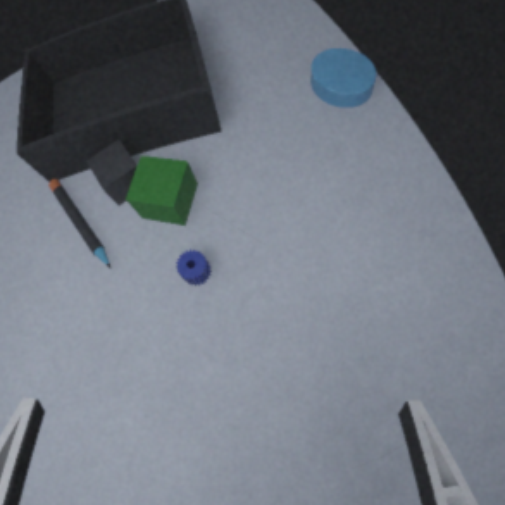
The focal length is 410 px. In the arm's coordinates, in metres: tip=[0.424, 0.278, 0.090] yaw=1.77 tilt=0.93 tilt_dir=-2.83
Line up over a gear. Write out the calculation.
Gear: pixel (199, 271)
Going straight down, the gripper lands at: (259, 393)
Offset right in the picture ≈ -0.039 m
Offset up in the picture ≈ 0.082 m
Picture right, in the arm's axes = (cos(yaw), sin(yaw)) = (cos(1.77), sin(1.77)) = (-0.198, 0.980)
Picture up, in the arm's axes = (-sin(yaw), cos(yaw)) = (-0.980, -0.198)
Move = offset right · picture right + offset up · picture up = -0.039 · (-0.198, 0.980) + 0.082 · (-0.980, -0.198) = (-0.073, -0.054) m
New position = tip + move = (0.424, 0.278) + (-0.073, -0.054) = (0.351, 0.224) m
Distance to move = √((-0.073)² + (-0.054)²) = 0.091 m
Lined up to begin with (within 0.02 m)? 0.091 ≥ 0.02, so no
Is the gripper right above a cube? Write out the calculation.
Cube: pixel (162, 190)
Going straight down, the gripper lands at: (259, 393)
Offset right in the picture ≈ -0.064 m
Offset up in the picture ≈ 0.138 m
Picture right, in the arm's axes = (cos(yaw), sin(yaw)) = (cos(1.77), sin(1.77)) = (-0.198, 0.980)
Picture up, in the arm's axes = (-sin(yaw), cos(yaw)) = (-0.980, -0.198)
Move = offset right · picture right + offset up · picture up = -0.064 · (-0.198, 0.980) + 0.138 · (-0.980, -0.198) = (-0.123, -0.090) m
New position = tip + move = (0.424, 0.278) + (-0.123, -0.090) = (0.301, 0.188) m
Distance to move = √((-0.123)² + (-0.090)²) = 0.152 m
Lined up (within 0.02 m)? 0.152 ≥ 0.02, so no
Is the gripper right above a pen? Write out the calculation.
Pen: pixel (78, 221)
Going straight down, the gripper lands at: (259, 393)
Offset right in the picture ≈ -0.143 m
Offset up in the picture ≈ 0.131 m
Picture right, in the arm's axes = (cos(yaw), sin(yaw)) = (cos(1.77), sin(1.77)) = (-0.198, 0.980)
Picture up, in the arm's axes = (-sin(yaw), cos(yaw)) = (-0.980, -0.198)
Move = offset right · picture right + offset up · picture up = -0.143 · (-0.198, 0.980) + 0.131 · (-0.980, -0.198) = (-0.100, -0.166) m
New position = tip + move = (0.424, 0.278) + (-0.100, -0.166) = (0.324, 0.112) m
Distance to move = √((-0.100)² + (-0.166)²) = 0.194 m
Lined up (within 0.02 m)? 0.194 ≥ 0.02, so no
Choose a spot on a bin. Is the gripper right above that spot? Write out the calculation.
Bin: pixel (112, 81)
Going straight down, the gripper lands at: (259, 393)
Offset right in the picture ≈ -0.135 m
Offset up in the picture ≈ 0.282 m
Picture right, in the arm's axes = (cos(yaw), sin(yaw)) = (cos(1.77), sin(1.77)) = (-0.198, 0.980)
Picture up, in the arm's axes = (-sin(yaw), cos(yaw)) = (-0.980, -0.198)
Move = offset right · picture right + offset up · picture up = -0.135 · (-0.198, 0.980) + 0.282 · (-0.980, -0.198) = (-0.250, -0.188) m
New position = tip + move = (0.424, 0.278) + (-0.250, -0.188) = (0.174, 0.090) m
Distance to move = √((-0.250)² + (-0.188)²) = 0.313 m
Lined up (within 0.02 m)? 0.313 ≥ 0.02, so no
